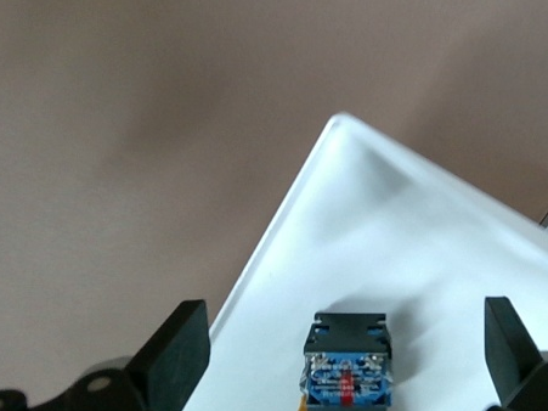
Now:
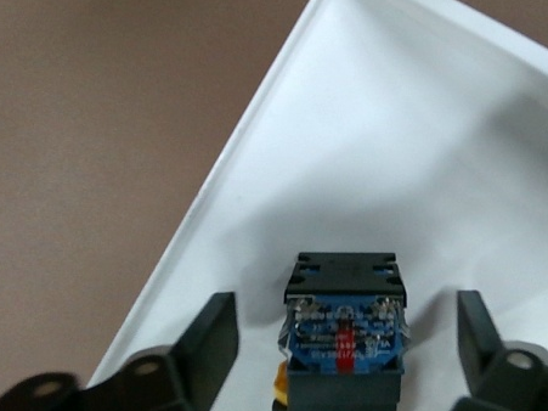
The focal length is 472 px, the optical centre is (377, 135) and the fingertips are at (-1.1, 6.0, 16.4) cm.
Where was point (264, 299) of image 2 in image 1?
[288, 355]
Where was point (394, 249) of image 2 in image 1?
[385, 311]
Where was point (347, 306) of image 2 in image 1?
[347, 360]
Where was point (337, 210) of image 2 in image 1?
[342, 284]
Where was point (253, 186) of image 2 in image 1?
[279, 268]
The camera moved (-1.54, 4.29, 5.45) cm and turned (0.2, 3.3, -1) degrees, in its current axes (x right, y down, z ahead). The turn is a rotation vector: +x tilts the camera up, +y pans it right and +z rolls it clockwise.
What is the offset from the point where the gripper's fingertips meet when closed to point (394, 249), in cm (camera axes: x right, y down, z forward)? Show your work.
Match in image 1: (385, 311)
Lens distortion: small
Corrected for the turn = (385, 311) rotated by (-0.2, -3.3, 1) degrees = (355, 313)
Shift in y = 313 − 249 = 64 px
Pixels from centre = 313 − 135 = 178 px
Depth = (focal length × move down − pixels from centre × move ahead) ÷ shift = (472 × 4.29 − 178 × 5.45) ÷ 64 = (2024.88 − 970.1) ÷ 64 = 1054.78 ÷ 64 = 16.5 cm
Right of the camera = (x − centre x) × depth ÷ focal length = (394 − 377) × 16.5 ÷ 472 = 0.6 cm
Down from the camera = (y − centre y) × depth ÷ focal length = (249 − 135) × 16.5 ÷ 472 = 4.0 cm
From the fingertips = (right, down, depth) − fingertips = (0.6, 4.0, 16.5) − (-1.1, 6.0, 16.4) = (1.7, -2.0, 0.1) cm
Would closing now pinch that exact spot? no
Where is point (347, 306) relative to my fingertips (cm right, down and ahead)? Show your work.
Match in image 1: (347, 360)
Lens distortion: small
Corrected for the turn = (347, 360) rotated by (-0.2, -3.3, 1) degrees = (316, 362)
Shift in y = 362 − 306 = 56 px
Pixels from centre = 362 − 135 = 227 px
Depth = (focal length × move down − pixels from centre × move ahead) ÷ shift = (472 × 4.29 − 227 × 5.45) ÷ 56 = (2024.88 − 1237.15) ÷ 56 = 787.73 ÷ 56 = 14.1 cm
Right of the camera = (x − centre x) × depth ÷ focal length = (347 − 377) × 14.1 ÷ 472 = -0.9 cm
Down from the camera = (y − centre y) × depth ÷ focal length = (306 − 135) × 14.1 ÷ 472 = 5.1 cm
From the fingertips = (right, down, depth) − fingertips = (-0.9, 5.1, 14.1) − (-1.1, 6.0, 16.4) = (0.2, -0.9, -2.3) cm
Would closing now pinch that exact spot? maybe
